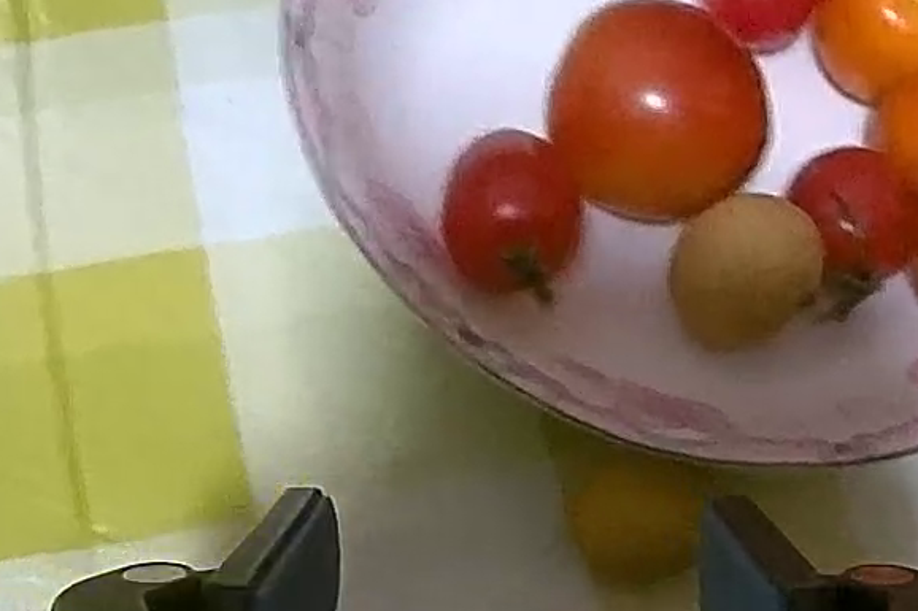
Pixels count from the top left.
### Cropping slivers off the image's upper edge, which object is lost sooner, the big tomato at (658,108) or the brown longan?
(A) the big tomato
(B) the brown longan
A

### Where should a robot be, right or left of the brown longan, to pull it away from the side edge of the picture it's nearest?
(A) right
(B) left
B

### Rejecting the object shown lower in the frame, which of the brown longan or the big tomato at (658,108) would be chosen?
(A) the big tomato
(B) the brown longan
A

### Suppose the brown longan gets flicked horizontally so it leaves the picture as soon as possible. Does it go right or left?
(A) right
(B) left
A

### Suppose a robot must pull the big tomato at (658,108), not push it, so it ends up further off-centre in the image. Which side of the big tomato at (658,108) should the gripper hold, left or right?
(A) right
(B) left
A

